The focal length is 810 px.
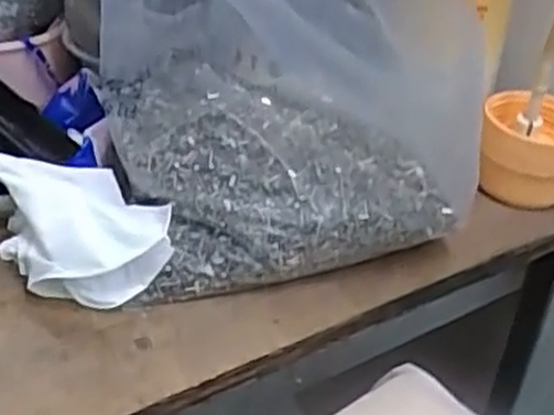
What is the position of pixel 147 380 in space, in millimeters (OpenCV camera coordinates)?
(-56, 74, 348)

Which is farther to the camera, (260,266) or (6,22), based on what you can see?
(6,22)

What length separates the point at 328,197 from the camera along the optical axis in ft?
1.306

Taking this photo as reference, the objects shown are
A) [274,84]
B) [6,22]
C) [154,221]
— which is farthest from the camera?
[6,22]

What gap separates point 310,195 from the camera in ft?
1.294

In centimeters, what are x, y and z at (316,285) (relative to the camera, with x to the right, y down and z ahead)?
(2.0, 4.0, 41.0)

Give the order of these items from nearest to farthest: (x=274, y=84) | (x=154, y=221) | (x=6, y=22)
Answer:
(x=154, y=221), (x=274, y=84), (x=6, y=22)

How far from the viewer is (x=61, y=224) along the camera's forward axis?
383 millimetres

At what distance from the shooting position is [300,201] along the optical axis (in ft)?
1.284

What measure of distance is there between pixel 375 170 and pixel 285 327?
9.4 cm

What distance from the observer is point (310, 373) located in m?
0.433

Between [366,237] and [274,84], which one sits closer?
[366,237]

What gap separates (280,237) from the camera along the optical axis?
0.389 metres

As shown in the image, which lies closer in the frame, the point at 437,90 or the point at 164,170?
the point at 164,170

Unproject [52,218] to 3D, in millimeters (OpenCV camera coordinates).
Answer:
(-106, 5, 384)

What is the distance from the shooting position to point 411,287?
413mm

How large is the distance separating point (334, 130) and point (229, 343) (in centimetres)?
13.1

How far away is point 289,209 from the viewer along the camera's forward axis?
0.390 meters

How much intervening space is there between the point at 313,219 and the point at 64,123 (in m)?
0.176

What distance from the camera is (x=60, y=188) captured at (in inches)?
15.79

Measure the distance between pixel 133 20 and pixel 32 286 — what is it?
14.8 centimetres

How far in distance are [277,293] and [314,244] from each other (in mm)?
33

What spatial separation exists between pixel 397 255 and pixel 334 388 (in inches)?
3.32
